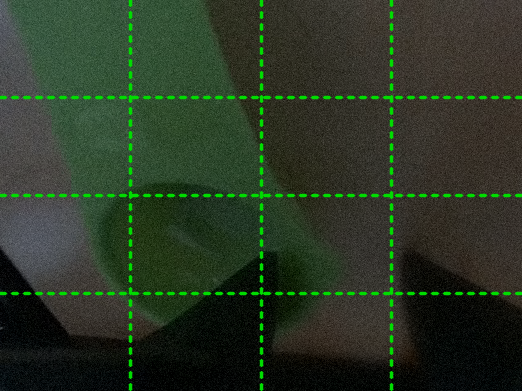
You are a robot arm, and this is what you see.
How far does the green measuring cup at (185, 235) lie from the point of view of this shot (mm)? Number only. 108
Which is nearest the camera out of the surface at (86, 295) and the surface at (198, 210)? surface at (198, 210)
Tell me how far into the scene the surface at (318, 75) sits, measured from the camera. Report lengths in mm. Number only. 79
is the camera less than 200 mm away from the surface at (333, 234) yes
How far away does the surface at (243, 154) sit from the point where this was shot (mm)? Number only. 79
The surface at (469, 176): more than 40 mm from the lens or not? yes
